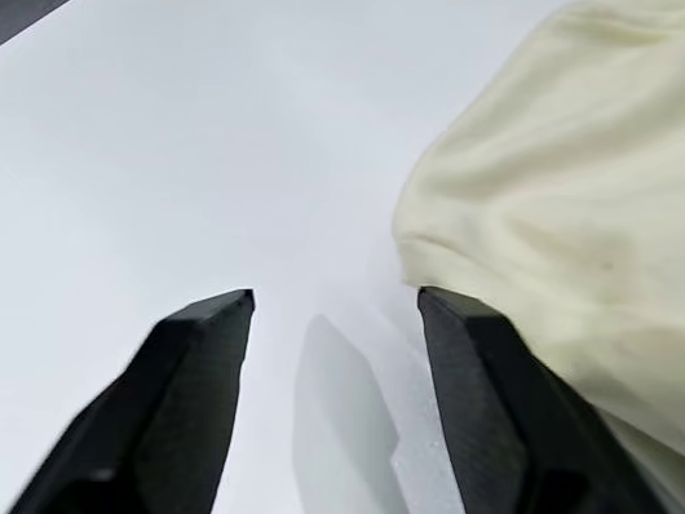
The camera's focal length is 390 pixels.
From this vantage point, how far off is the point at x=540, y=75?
About 15.9 cm.
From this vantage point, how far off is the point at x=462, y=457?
About 6.9 cm.
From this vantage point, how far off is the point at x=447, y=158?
About 14.9 cm.
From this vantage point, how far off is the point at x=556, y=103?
About 15.0 cm.
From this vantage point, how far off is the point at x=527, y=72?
About 16.2 cm.
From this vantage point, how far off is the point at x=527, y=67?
About 16.3 cm.
